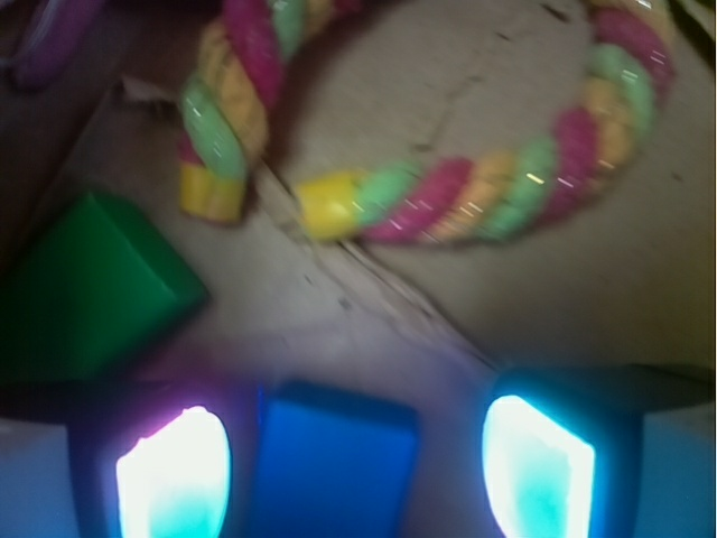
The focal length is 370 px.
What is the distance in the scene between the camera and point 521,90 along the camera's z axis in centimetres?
9.8

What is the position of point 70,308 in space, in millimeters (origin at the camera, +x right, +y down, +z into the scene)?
(-69, 9, 90)

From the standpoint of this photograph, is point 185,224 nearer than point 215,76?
No

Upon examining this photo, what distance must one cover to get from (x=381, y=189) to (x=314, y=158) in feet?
0.091

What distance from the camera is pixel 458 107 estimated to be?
0.099 metres

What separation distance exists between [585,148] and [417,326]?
0.193 feet

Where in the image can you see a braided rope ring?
(471, 189)

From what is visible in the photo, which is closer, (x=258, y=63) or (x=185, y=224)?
(x=258, y=63)

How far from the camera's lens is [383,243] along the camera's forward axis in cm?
10.1

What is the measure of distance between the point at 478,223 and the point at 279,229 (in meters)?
0.051

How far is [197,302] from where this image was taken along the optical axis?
9.6 cm

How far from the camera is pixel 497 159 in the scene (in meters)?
0.084

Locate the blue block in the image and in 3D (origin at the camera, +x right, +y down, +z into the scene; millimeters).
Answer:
(334, 461), at (-1, 43, 83)

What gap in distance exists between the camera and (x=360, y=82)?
0.101 meters

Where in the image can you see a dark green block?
(90, 286)

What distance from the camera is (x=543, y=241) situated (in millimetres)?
99

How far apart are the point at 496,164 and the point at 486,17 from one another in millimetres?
49

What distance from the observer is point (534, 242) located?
3.89 inches

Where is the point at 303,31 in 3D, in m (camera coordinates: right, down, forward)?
(-0.009, -0.058, 0.085)
